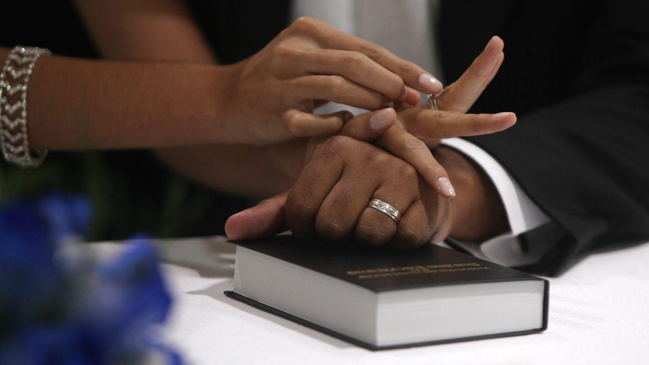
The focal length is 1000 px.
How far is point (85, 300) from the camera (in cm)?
38.1
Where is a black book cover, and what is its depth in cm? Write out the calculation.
Pixel: (386, 274)
Edge pixels: (230, 240), (547, 287)
Size in pixels = √((547 - 230)² + (287 - 240)²) = 320 px
Real size ≈ 17.0 cm
Distance from the camera = focal length · real size / size in pixels = 1000 · 17.0 / 320 = 53.1 cm
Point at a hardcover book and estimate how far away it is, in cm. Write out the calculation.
Pixel: (389, 292)
Edge pixels: (236, 277), (547, 310)
Size in pixels = √((547 - 236)² + (310 - 277)²) = 313 px
Real size ≈ 16.2 cm
Distance from the camera = focal length · real size / size in pixels = 1000 · 16.2 / 313 = 51.8 cm
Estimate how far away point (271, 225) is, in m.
0.61
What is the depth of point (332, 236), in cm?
58.3
